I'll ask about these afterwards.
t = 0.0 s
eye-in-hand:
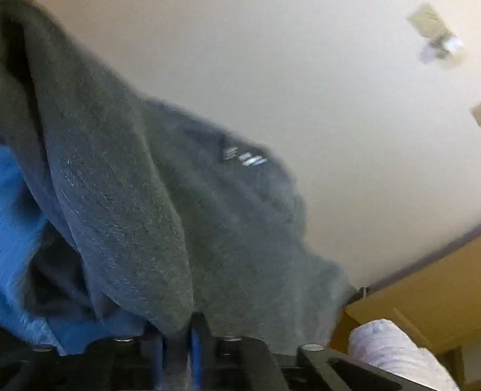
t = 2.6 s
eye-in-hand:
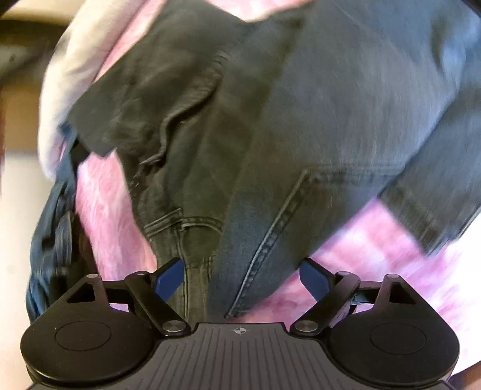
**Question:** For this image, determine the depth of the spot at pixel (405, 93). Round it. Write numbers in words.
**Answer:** Four inches.

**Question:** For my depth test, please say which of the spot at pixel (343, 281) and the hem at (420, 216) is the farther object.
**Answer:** The hem at (420, 216).

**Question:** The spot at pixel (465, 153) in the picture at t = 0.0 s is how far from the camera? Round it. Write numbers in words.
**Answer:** Forty-six inches.

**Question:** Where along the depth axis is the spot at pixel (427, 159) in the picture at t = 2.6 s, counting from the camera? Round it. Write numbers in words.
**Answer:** Four inches.

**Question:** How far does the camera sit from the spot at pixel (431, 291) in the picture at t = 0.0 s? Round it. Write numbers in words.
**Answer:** Fifty-seven inches.

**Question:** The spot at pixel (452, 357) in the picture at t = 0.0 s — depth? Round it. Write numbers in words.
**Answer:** Ninety inches.

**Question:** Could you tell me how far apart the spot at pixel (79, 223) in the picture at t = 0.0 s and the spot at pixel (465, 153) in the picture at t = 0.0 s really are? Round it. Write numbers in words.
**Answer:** Fifty-five inches.

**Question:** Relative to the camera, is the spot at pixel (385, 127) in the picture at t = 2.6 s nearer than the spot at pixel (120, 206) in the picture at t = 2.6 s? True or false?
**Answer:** True.

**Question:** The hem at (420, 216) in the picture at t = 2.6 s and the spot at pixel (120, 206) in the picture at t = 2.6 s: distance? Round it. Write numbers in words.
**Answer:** Fourteen inches.

